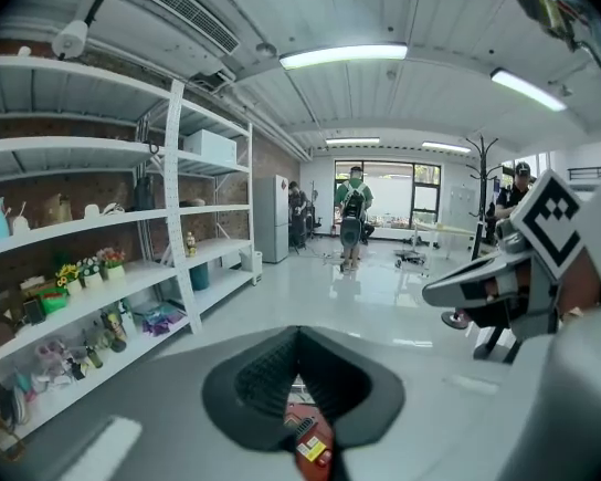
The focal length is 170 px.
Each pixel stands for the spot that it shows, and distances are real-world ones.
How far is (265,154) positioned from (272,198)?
50.54 inches

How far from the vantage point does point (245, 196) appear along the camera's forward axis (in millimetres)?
2641

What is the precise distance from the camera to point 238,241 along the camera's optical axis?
5.967ft

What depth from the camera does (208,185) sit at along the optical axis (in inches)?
73.14

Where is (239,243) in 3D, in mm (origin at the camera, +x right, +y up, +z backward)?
(-641, -31, -1689)

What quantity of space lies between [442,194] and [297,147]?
14.567 feet

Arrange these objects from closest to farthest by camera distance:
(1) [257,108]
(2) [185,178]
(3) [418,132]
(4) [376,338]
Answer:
1. (4) [376,338]
2. (2) [185,178]
3. (1) [257,108]
4. (3) [418,132]

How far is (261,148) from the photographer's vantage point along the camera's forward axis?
9.658 feet

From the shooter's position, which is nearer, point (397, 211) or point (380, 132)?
point (380, 132)

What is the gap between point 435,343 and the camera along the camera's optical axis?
945mm

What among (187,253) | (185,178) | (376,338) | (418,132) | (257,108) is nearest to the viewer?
(376,338)

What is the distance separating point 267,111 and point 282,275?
2920 mm

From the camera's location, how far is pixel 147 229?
3.810 ft

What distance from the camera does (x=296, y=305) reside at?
156.3 cm

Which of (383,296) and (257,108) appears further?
(257,108)

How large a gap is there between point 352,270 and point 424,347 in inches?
62.98

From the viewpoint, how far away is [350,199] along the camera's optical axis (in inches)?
98.33

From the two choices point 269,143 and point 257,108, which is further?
point 269,143

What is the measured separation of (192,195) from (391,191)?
5.023 m

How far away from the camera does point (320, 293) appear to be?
5.920 ft

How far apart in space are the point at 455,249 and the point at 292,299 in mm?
4867

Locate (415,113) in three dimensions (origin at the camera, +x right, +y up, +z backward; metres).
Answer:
(2.040, 2.295, -2.261)

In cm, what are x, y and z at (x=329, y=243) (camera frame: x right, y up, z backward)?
(75.5, -8.3, -427.5)
